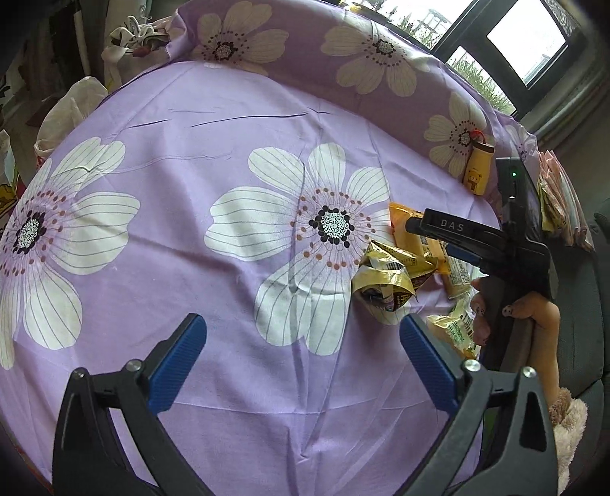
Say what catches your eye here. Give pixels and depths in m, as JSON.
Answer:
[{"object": "purple flowered sheet", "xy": [236, 160], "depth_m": 0.230}]

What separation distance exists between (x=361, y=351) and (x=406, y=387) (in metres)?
0.07

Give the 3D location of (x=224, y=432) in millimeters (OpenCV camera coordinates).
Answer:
(-57, 128, 119)

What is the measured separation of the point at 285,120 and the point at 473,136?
493 millimetres

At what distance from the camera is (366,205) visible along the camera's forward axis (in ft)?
0.92

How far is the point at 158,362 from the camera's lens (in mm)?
67

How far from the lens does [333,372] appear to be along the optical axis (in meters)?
0.17

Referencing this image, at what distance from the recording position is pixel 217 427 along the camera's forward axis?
119 millimetres

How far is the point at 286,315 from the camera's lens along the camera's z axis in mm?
181

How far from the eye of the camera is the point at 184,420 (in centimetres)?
11.2

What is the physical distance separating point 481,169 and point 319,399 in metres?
0.62

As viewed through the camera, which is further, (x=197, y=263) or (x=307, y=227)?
(x=307, y=227)

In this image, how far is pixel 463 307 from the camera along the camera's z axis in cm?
24.5

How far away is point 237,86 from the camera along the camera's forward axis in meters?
0.29

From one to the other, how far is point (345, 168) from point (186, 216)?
0.686ft

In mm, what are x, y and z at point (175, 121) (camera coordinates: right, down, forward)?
(-155, -152, 218)

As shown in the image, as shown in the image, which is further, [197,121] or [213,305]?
[197,121]

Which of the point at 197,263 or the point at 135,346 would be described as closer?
the point at 135,346
